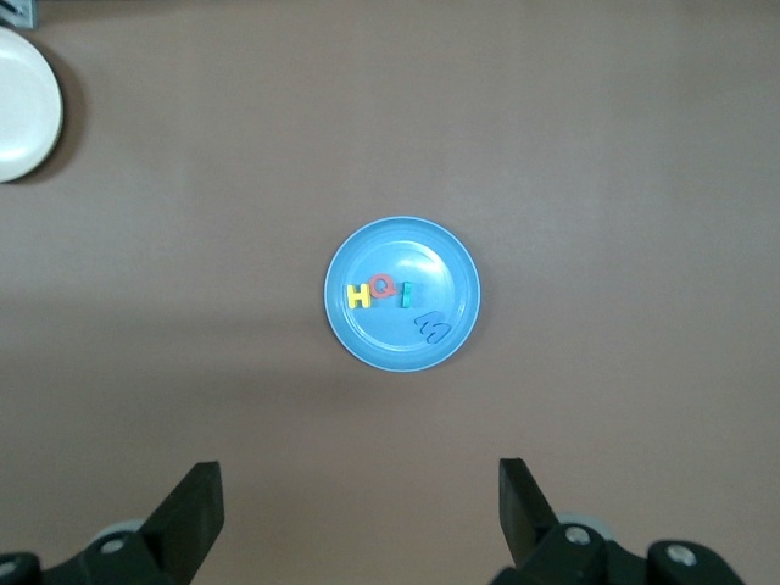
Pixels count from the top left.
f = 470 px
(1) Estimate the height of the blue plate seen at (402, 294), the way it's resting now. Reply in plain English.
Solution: It's 1.7 centimeters tall.
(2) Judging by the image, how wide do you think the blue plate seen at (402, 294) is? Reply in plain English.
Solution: Around 19.7 centimeters across.
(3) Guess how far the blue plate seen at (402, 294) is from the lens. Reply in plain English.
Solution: I'd estimate 61.4 centimeters.
